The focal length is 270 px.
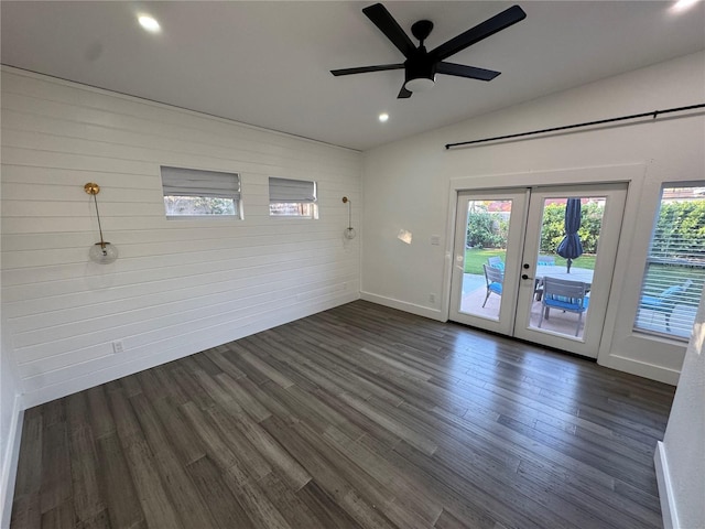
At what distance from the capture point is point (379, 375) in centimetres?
286

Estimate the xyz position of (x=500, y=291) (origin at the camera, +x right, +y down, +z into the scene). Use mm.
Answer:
(2042, 372, 3748)

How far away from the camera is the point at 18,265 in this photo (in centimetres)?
224

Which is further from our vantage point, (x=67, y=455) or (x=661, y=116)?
(x=661, y=116)

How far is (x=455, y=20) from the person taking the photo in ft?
6.07

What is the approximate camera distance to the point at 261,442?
79.9 inches

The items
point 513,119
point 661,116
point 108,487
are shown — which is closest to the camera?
point 108,487

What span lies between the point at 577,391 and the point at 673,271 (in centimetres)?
147

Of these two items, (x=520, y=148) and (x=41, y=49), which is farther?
(x=520, y=148)

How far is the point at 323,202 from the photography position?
4535mm

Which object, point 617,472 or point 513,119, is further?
point 513,119

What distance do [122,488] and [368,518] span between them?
4.99ft

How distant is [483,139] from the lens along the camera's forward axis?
353 cm

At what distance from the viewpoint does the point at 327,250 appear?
4.73 m

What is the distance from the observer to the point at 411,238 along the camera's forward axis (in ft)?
14.8

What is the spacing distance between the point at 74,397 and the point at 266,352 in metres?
1.73

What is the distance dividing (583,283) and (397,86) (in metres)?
2.99

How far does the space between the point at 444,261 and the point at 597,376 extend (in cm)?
214

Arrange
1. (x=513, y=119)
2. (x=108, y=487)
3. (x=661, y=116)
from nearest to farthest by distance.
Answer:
(x=108, y=487)
(x=661, y=116)
(x=513, y=119)

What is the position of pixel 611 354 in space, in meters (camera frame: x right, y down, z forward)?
(2.81, 0.97, 2.95)

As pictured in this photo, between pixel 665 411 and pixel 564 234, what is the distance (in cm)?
183

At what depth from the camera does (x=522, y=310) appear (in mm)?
3559

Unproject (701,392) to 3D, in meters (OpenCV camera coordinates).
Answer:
(1.81, 0.67, 1.42)
